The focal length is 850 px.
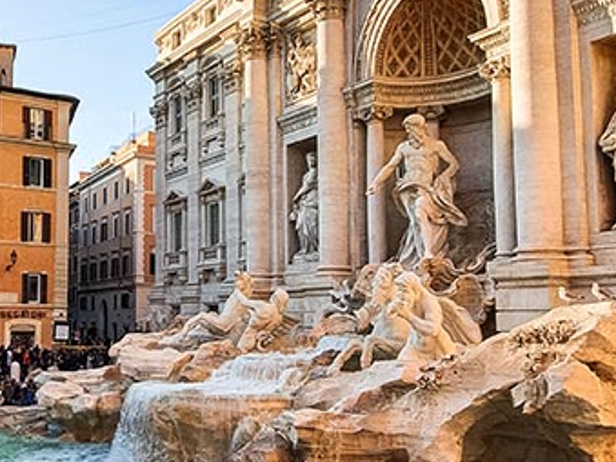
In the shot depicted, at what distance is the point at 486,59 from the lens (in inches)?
638

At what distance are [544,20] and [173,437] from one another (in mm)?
8857

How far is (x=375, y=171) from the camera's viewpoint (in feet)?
59.0

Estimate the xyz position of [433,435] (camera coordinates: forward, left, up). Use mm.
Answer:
(8940, -1215, -2095)

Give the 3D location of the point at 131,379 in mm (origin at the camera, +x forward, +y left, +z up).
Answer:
(15637, 3372, -2796)

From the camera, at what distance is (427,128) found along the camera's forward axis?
17.5 meters

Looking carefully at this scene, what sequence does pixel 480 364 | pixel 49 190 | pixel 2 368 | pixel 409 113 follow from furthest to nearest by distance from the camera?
pixel 49 190 → pixel 2 368 → pixel 409 113 → pixel 480 364

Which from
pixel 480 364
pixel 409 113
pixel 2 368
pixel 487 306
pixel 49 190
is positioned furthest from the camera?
pixel 49 190

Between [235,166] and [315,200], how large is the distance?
4.07 metres

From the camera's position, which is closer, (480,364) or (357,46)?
(480,364)

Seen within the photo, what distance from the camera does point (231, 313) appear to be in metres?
16.6

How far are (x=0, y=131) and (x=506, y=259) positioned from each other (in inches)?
889

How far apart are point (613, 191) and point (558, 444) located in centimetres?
615

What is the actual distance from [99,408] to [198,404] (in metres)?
4.36

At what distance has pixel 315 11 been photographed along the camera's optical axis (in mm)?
19486

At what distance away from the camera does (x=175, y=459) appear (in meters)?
11.8

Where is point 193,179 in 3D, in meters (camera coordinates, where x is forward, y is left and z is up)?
(25.30, 3.54, 1.54)

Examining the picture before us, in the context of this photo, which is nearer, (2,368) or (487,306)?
(487,306)

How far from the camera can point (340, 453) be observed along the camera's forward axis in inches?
358

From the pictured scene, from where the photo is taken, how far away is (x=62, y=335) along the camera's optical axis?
28.6 meters

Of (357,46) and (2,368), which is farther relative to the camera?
(2,368)

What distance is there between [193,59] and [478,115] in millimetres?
10952

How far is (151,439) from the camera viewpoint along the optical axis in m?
12.2
